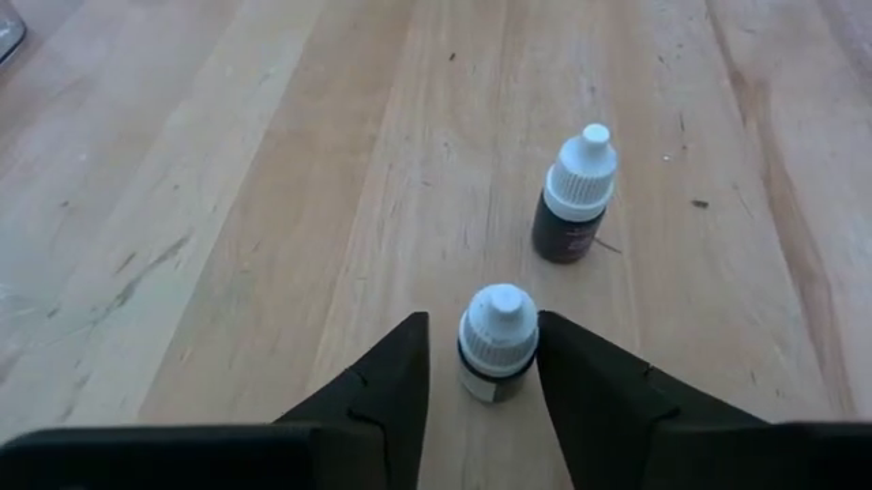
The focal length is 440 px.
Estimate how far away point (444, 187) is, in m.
0.16
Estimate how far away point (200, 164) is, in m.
0.18
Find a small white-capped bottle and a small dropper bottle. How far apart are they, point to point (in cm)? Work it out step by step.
Small white-capped bottle: pixel (497, 334), depth ≈ 9.3 cm
Small dropper bottle: pixel (579, 178), depth ≈ 11.2 cm
Gap in the image plane ≈ 4.3 cm
Depth gap = 11.2 - 9.3 = 1.9 cm
Straight-line distance = sqrt(gap in the image plane^2 + depth gap^2) = sqrt(4.3^2 + 1.9^2) = 4.7 cm
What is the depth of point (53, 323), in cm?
14.4
